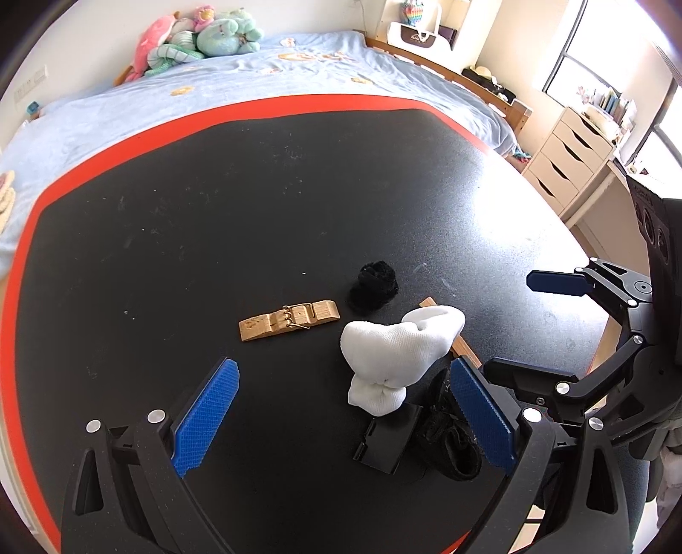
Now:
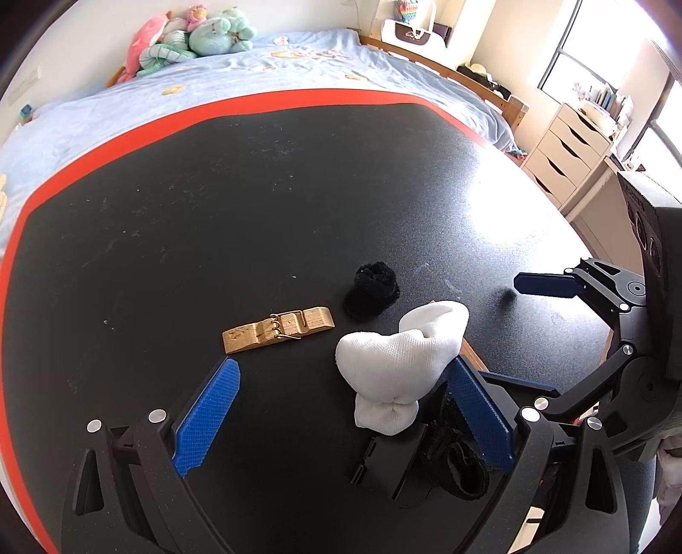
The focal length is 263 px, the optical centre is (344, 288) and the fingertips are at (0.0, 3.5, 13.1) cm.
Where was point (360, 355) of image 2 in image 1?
[360, 341]
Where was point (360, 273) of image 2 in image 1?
[363, 271]
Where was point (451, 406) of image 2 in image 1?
[448, 394]
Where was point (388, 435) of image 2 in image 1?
[380, 415]
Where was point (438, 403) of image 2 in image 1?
[437, 391]
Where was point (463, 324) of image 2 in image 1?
[458, 324]
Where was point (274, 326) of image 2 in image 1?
[286, 316]
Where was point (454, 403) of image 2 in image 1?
[452, 395]
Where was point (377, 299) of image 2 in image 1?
[378, 294]
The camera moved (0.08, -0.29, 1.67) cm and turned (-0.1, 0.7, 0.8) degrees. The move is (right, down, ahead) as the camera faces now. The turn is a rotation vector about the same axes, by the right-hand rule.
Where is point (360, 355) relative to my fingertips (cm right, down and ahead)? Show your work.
In image 1: (360, 341)
Lens distortion: small
Corrected for the turn = (360, 341) rotated by (0.1, -0.7, -0.8) degrees = (358, 340)
Shift in y = 340 - 355 = -15 px
Pixels from centre = 340 - 288 = 52 px
Depth = (focal length * move down - pixels from centre * move ahead) / shift = (263 * (-0.29) - 52 * 1.67) / (-15) = (-76.27 - 86.84) / (-15) = -163.11 / (-15) = 10.9 cm
Right of the camera = (x - centre x) * depth / focal length = (360 - 344) * 10.9 / 263 = 0.7 cm
Down from the camera = (y - centre y) * depth / focal length = (355 - 288) * 10.9 / 263 = 2.8 cm
Offset = (right, down, depth) - fingertips = (0.7, 2.8, 10.9) - (0.0, 3.5, 13.1) = (0.7, -0.7, -2.2) cm
Between the fingers? maybe
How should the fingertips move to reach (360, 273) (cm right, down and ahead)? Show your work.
In image 1: (363, 271)
Lens distortion: small
Corrected for the turn = (363, 271) rotated by (0.1, -0.7, -0.8) degrees = (360, 270)
Shift in y = 270 - 273 = -3 px, too small to triangulate
Estimated depth: about 14.3 cm
Right of the camera = (x - centre x) * depth / focal length = (360 - 344) * 14.3 / 263 = 0.9 cm
Down from the camera = (y - centre y) * depth / focal length = (273 - 288) * 14.3 / 263 = -0.8 cm
Offset = (right, down, depth) - fingertips = (0.9, -0.8, 14.3) - (0.0, 3.5, 13.1) = (0.9, -4.3, 1.2) cm
Between the fingers? no
